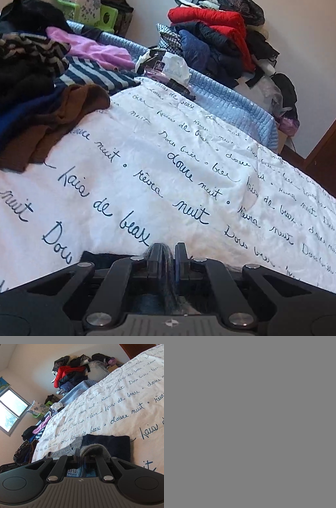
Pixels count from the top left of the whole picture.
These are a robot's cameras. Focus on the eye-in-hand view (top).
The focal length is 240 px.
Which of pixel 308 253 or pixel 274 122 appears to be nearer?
pixel 308 253

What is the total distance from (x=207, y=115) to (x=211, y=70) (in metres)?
1.037

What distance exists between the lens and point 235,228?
0.936 feet

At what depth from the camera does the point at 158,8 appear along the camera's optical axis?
81.08 inches

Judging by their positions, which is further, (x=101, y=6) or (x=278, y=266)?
(x=101, y=6)

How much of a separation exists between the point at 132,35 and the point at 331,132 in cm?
223.1

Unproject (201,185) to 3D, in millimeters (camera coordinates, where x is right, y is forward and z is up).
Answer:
(46, 331, -24)

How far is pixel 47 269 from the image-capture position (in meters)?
0.167

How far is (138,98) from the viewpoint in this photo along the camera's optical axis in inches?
18.13

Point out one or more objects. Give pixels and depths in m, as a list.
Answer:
- blue quilt (238, 110): 0.776 m
- red jacket (209, 16): 1.370 m

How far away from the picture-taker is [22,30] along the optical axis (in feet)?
1.870

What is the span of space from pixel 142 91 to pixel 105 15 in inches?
71.71

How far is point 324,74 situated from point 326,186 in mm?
1170

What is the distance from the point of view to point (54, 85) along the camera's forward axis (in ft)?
1.060

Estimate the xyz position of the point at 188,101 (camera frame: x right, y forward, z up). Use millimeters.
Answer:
(50, 571, 161)

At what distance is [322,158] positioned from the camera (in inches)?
82.34

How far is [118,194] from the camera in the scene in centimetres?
25.7

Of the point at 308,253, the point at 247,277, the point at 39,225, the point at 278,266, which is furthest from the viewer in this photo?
the point at 308,253
